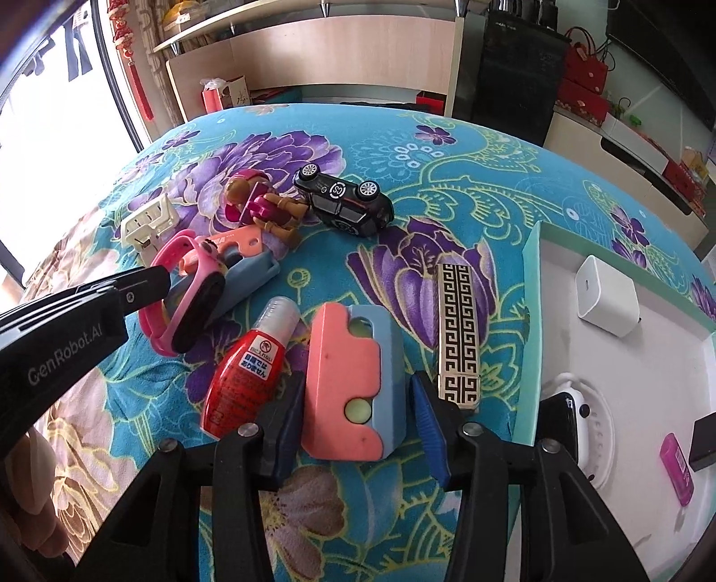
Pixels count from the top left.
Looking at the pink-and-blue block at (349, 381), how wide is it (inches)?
~1.7 in
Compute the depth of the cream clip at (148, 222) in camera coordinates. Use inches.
~6.4 in
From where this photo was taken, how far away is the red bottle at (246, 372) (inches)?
~4.2 in
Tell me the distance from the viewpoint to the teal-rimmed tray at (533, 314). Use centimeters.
~11.5 cm
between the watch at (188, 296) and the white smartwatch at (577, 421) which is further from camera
the watch
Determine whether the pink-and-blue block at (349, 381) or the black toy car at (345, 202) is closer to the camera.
the pink-and-blue block
